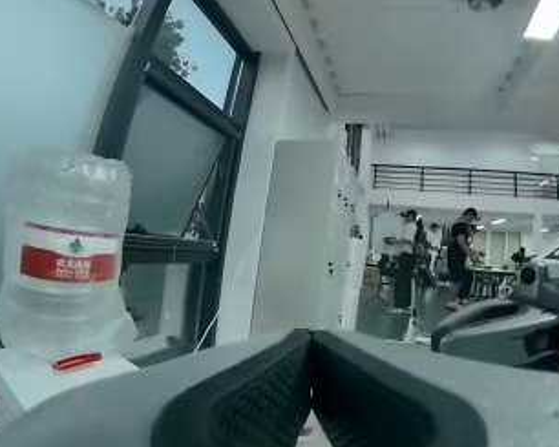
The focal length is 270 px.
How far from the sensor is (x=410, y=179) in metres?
3.941

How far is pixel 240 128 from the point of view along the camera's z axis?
1.872 metres

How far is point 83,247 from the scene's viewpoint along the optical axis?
49.4cm

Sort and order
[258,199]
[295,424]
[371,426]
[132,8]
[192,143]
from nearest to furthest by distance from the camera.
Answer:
1. [371,426]
2. [295,424]
3. [132,8]
4. [192,143]
5. [258,199]

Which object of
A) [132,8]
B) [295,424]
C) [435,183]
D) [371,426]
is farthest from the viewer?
[435,183]

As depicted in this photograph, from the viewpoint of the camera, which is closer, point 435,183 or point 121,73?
point 121,73

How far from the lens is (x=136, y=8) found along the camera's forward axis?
40.54 inches

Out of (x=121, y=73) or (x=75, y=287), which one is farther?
(x=121, y=73)

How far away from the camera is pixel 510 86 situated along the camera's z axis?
1906 millimetres

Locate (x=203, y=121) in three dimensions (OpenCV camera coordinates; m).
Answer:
(-0.471, -0.617, 1.598)

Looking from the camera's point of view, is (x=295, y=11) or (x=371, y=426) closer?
(x=371, y=426)

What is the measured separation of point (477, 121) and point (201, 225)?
115.53 inches

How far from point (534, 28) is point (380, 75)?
61.20 inches

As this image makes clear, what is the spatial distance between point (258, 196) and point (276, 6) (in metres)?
1.310

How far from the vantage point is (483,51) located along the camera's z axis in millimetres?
1684

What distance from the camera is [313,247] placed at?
64.67 inches

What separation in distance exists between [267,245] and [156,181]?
30.11 inches

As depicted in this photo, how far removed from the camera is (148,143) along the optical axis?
4.332 ft

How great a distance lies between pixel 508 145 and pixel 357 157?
100.24 inches

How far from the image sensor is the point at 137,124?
1.220m

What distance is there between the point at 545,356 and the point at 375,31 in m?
2.431

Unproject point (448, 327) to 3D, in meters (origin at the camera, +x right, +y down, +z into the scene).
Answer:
(0.131, 0.085, 0.190)

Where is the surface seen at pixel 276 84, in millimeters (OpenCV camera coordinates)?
(-34, -1025, 1890)
